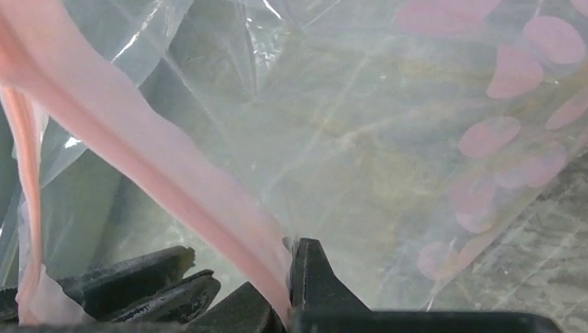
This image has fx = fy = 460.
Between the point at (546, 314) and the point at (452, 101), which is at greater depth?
the point at (452, 101)
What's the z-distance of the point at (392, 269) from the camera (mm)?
367 mm
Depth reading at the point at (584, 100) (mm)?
323 mm
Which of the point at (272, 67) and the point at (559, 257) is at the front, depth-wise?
the point at (559, 257)
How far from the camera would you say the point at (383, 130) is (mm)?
387 mm
